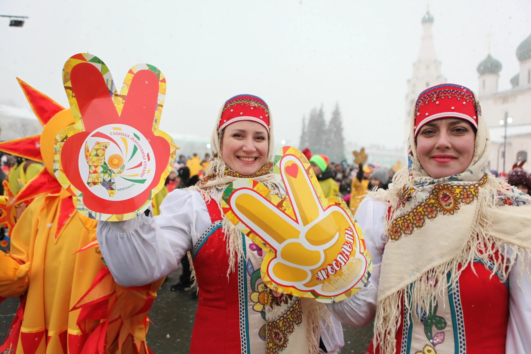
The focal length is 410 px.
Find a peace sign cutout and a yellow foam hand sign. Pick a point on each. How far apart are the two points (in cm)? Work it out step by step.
Peace sign cutout: at (112, 139), depth ≈ 98.0 cm
Yellow foam hand sign: at (301, 232), depth ≈ 95.9 cm
Difference in the image plane ≈ 50.2 cm
Depth difference = 98.0 - 95.9 = 2.1 cm
Total distance = sqrt(difference in the image plane^2 + depth difference^2) = sqrt(50.2^2 + 2.1^2) = 50.2 cm
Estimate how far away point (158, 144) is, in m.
1.019
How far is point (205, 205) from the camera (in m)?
1.309
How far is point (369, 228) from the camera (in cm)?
127.8
